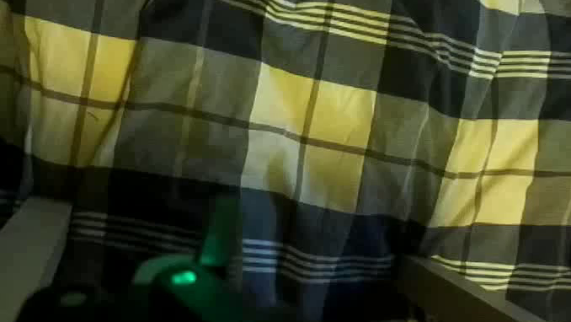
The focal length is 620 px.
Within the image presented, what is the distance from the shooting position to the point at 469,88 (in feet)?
2.70

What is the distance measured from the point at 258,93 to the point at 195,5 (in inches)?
4.95

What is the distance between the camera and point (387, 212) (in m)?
0.81

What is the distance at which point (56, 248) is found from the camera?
0.56 meters

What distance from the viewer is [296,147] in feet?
2.52

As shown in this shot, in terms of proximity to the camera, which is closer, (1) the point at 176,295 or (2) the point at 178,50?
(1) the point at 176,295

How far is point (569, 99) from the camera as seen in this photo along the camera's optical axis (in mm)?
882

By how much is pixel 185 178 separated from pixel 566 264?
0.58 meters

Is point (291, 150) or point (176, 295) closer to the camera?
point (176, 295)

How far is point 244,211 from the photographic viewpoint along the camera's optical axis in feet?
2.43

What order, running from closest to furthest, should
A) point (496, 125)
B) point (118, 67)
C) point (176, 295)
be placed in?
point (176, 295) → point (118, 67) → point (496, 125)

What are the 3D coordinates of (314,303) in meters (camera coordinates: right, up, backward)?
(0.036, -0.179, -0.775)

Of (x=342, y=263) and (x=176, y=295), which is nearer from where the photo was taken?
(x=176, y=295)

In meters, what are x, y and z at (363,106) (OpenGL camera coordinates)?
(0.099, 0.069, -0.780)

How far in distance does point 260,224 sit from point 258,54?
206mm

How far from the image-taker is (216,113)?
0.73 meters

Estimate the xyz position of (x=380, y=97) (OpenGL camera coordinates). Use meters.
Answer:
(0.121, 0.081, -0.785)

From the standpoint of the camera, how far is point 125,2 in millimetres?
705

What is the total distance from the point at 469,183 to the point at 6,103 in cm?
60.2

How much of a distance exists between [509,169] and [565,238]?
0.460ft

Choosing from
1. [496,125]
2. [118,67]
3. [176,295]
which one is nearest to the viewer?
[176,295]

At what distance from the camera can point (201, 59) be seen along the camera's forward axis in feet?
2.37
